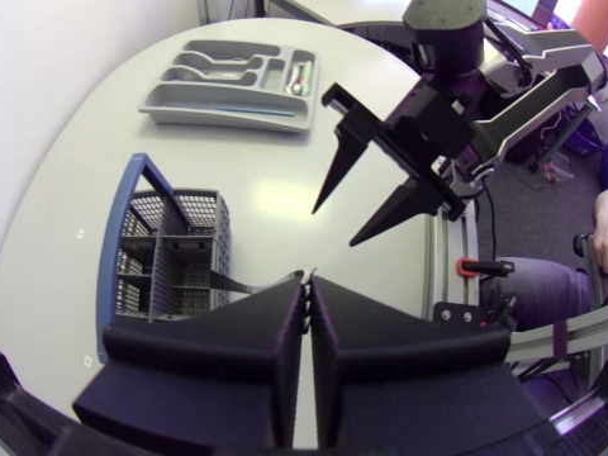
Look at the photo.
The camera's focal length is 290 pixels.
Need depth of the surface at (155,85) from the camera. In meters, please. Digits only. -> 0.506
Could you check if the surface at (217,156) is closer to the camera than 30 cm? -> No
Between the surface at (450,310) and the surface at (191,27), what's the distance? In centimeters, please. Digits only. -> 138.0
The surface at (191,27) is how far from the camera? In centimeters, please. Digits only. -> 97.9
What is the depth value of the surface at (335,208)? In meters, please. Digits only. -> 0.478
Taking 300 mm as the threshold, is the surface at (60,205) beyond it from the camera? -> Yes
